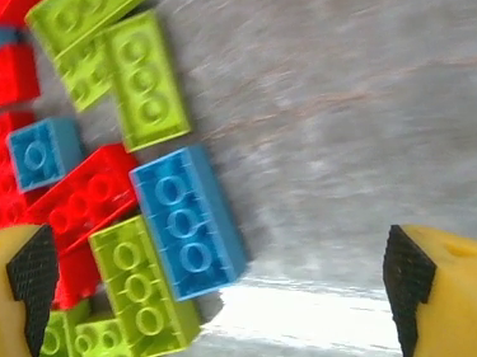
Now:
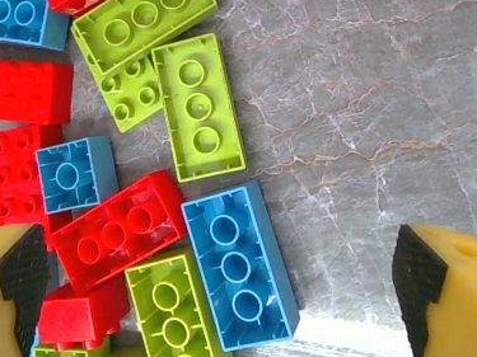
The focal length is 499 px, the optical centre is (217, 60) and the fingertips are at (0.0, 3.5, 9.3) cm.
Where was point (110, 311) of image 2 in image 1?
[82, 276]
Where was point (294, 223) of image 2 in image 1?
[239, 181]
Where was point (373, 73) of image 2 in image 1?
[297, 33]
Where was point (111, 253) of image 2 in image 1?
[77, 222]
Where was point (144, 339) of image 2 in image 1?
[110, 297]
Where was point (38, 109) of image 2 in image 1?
[7, 99]
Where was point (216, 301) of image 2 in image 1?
[171, 256]
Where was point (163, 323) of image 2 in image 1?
[126, 280]
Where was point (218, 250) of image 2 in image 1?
[167, 210]
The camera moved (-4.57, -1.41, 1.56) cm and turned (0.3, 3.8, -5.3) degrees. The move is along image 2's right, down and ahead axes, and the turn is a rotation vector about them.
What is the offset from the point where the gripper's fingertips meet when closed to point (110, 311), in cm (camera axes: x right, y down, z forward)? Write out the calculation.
In image 1: (82, 276)
Lens distortion: small
Corrected for the turn = (82, 276) rotated by (-0.3, -3.8, 5.3) degrees = (25, 269)
Parallax in x = 25 - 110 = -85 px
Pixels from centre = 25 - 217 = -192 px
Depth = (focal length · move right - pixels from centre · move ahead) / parallax = (499 · (-4.57) - (-192) · 1.56) / (-85) = (-2280.43 - (-299.52)) / (-85) = -1980.91 / (-85) = 23.3 cm
Right of the camera ≈ -5.1 cm
Down from the camera ≈ 11.9 cm
Offset = (right, down, depth) - fingertips = (-5.1, 11.9, 23.3) - (0.0, 3.5, 9.3) = (-5.1, 8.4, 14.0) cm
Would the fingertips close on that exact spot? no
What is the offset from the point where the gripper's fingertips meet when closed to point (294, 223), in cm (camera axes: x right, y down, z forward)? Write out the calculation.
In image 1: (239, 181)
Lens distortion: small
Corrected for the turn = (239, 181) rotated by (-0.3, -3.8, 5.3) degrees = (195, 184)
Parallax in x = 195 - 294 = -99 px
Pixels from centre = 195 - 217 = -22 px
Depth = (focal length · move right - pixels from centre · move ahead) / parallax = (499 · (-4.57) - (-22) · 1.56) / (-99) = (-2280.43 - (-34.32)) / (-99) = -2246.11 / (-99) = 22.7 cm
Right of the camera = (x - centre x) · depth / focal length = (294 - 217) · 22.7 / 499 = 3.5 cm
Down from the camera = (y - centre y) · depth / focal length = (223 - 60) · 22.7 / 499 = 7.4 cm
Offset = (right, down, depth) - fingertips = (3.5, 7.4, 22.7) - (0.0, 3.5, 9.3) = (3.5, 3.9, 13.4) cm
Would the fingertips close on that exact spot? no
